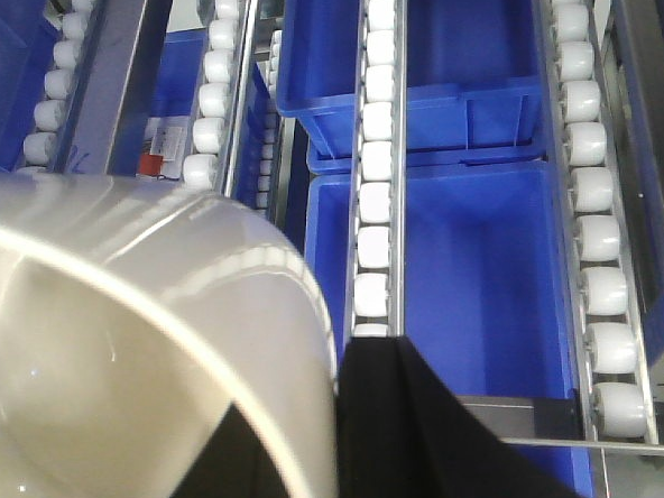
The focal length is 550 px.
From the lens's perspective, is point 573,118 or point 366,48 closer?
point 573,118

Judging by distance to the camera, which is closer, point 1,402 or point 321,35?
point 1,402

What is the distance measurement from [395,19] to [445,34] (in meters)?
0.386

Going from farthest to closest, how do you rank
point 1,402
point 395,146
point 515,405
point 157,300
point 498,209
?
1. point 498,209
2. point 395,146
3. point 515,405
4. point 1,402
5. point 157,300

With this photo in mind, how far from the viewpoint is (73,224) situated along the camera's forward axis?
0.077m

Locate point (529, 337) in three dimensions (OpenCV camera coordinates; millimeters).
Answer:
(284, 127, 800)

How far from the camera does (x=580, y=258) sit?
37.4cm

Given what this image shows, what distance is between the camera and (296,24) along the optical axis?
2.563 ft

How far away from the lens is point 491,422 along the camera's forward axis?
37.2 cm

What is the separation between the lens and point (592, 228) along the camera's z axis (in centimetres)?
37.1

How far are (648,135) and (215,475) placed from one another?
1.373 feet

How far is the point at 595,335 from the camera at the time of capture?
0.353 metres

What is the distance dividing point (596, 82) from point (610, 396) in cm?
22.5

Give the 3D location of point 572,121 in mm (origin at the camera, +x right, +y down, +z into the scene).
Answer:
(177, -94, 404)

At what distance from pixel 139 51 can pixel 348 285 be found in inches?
10.87

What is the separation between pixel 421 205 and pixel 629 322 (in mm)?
575

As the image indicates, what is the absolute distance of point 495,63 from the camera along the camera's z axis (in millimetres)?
765

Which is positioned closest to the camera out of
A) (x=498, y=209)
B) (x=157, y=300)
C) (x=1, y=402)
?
(x=157, y=300)

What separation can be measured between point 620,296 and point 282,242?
31.0cm

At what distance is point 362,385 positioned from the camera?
9.5 centimetres

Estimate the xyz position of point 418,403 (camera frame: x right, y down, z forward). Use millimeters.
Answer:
(13, 24, 85)

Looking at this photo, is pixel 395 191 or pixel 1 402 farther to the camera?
pixel 395 191

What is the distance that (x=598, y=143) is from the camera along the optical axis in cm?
38.8
